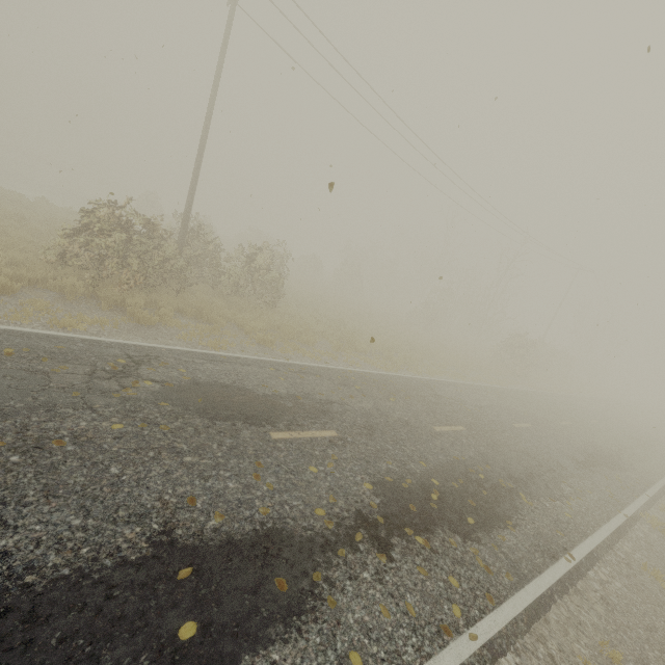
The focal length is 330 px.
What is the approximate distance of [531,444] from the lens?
35.5ft

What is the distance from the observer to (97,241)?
29.9ft

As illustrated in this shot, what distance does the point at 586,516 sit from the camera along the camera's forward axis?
7.68 metres

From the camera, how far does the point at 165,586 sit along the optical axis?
3.08 metres

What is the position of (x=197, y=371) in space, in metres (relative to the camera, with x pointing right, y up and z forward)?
(-2.91, -0.84, 7.19)

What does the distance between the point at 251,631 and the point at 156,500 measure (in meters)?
1.73

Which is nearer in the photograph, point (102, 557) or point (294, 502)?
point (102, 557)

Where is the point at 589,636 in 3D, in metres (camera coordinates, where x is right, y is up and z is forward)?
(3.62, -4.28, 4.68)

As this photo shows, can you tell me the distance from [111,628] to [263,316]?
448 inches

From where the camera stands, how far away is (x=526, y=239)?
2895 cm

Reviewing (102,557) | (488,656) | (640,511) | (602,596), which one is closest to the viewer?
(102,557)

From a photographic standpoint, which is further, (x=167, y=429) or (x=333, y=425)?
(x=333, y=425)

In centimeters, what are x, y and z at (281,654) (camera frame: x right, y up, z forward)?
(-46, -286, 296)

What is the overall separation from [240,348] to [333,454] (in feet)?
16.9

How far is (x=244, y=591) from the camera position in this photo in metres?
3.31

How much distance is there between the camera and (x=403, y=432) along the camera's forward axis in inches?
315

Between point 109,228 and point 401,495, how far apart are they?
10.3m

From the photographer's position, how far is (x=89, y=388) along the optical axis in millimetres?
5277

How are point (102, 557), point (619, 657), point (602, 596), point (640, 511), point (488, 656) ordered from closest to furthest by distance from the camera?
1. point (102, 557)
2. point (488, 656)
3. point (619, 657)
4. point (602, 596)
5. point (640, 511)

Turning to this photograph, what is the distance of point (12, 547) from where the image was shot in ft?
9.53

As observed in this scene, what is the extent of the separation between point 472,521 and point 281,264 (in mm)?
14844

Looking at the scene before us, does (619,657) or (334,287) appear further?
(334,287)
